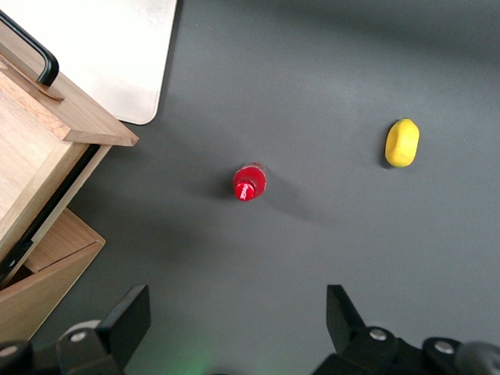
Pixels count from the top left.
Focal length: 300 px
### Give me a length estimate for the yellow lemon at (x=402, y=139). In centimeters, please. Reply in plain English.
The longest measurement of the yellow lemon at (x=402, y=139) is around 8.6cm.

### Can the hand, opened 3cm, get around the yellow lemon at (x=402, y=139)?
No.

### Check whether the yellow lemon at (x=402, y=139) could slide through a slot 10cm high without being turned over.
Yes.

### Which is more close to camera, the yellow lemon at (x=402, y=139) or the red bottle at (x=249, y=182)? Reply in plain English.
Between the yellow lemon at (x=402, y=139) and the red bottle at (x=249, y=182), the lens is nearest to the red bottle.

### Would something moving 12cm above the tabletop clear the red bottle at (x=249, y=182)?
No.

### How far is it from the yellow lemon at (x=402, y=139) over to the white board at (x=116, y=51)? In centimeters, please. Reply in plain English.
From the yellow lemon at (x=402, y=139) to the white board at (x=116, y=51) it is 54.9cm.

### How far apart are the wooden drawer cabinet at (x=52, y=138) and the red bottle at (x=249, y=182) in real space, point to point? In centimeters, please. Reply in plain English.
A string stretched from the wooden drawer cabinet at (x=52, y=138) to the red bottle at (x=249, y=182) would measure 26.0cm.

